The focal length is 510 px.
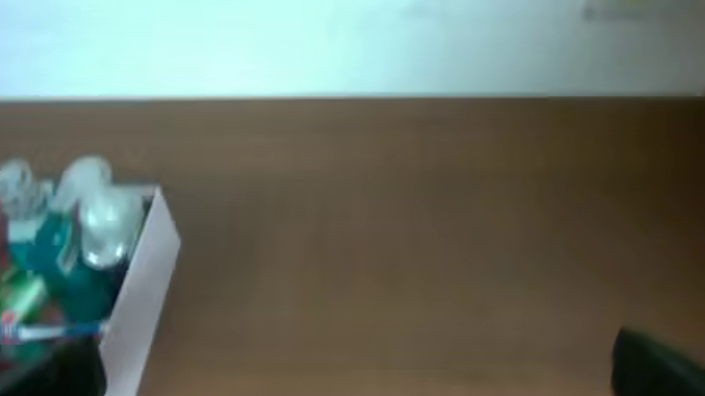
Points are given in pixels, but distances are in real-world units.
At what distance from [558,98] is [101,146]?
64.8 centimetres

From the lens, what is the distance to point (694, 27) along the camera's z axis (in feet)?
2.26

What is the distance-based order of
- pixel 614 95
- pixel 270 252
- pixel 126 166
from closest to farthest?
pixel 270 252 < pixel 126 166 < pixel 614 95

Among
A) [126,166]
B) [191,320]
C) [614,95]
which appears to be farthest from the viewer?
[614,95]

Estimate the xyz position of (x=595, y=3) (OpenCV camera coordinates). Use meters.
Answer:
(0.320, -0.255, 0.652)

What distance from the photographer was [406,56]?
2.312 ft

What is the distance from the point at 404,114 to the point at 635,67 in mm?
352

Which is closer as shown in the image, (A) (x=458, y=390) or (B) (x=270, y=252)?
(A) (x=458, y=390)

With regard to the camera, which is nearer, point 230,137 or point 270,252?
point 270,252

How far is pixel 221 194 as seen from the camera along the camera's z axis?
0.61 m

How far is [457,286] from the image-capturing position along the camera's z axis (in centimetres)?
53.5

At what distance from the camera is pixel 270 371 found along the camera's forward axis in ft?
1.54

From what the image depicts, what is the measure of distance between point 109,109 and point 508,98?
579 mm

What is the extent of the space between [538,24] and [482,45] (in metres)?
0.08

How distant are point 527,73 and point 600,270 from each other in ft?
1.05

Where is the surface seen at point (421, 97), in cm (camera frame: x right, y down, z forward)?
(10.2, -14.9, 74.0)

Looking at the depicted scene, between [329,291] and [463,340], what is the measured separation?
0.14m

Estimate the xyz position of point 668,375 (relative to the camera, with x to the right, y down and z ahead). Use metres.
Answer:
(0.049, 0.027, 0.080)

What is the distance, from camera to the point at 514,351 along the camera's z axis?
1.605 feet

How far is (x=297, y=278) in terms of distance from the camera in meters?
0.54

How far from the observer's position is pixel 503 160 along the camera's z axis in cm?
65.6

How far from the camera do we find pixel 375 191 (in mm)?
616

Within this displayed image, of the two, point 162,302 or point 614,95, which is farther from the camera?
point 614,95
